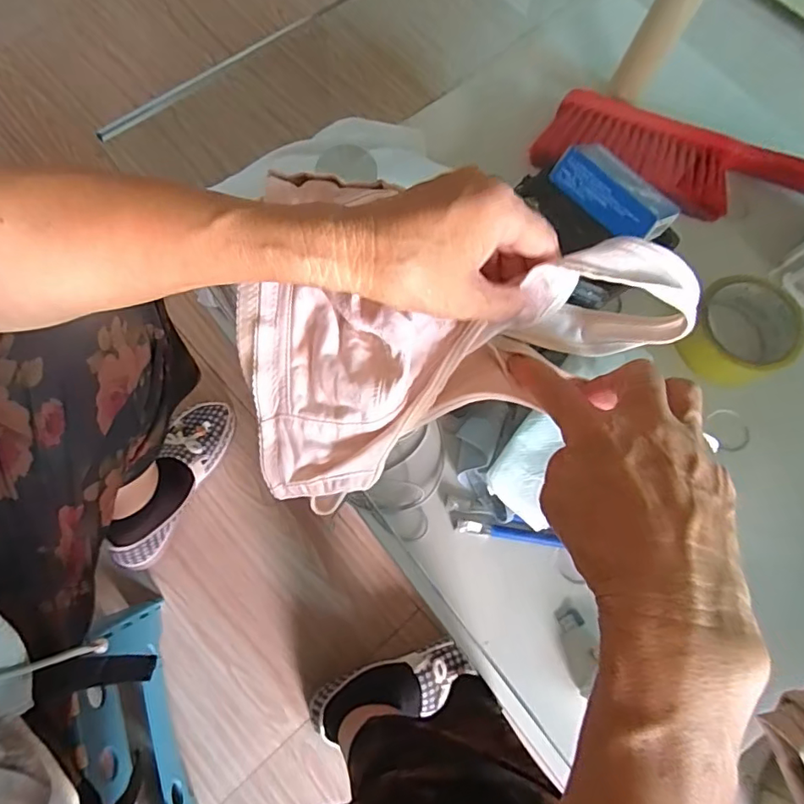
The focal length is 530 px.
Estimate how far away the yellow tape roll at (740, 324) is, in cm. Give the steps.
Edge pixels: (675, 344), (803, 344)
Physical size ≈ 12.3 cm
Apparent size = 803 - 675 = 128 px
Depth = focal length × physical size / apparent size = 530 × 12.3 / 128 = 50.9 cm
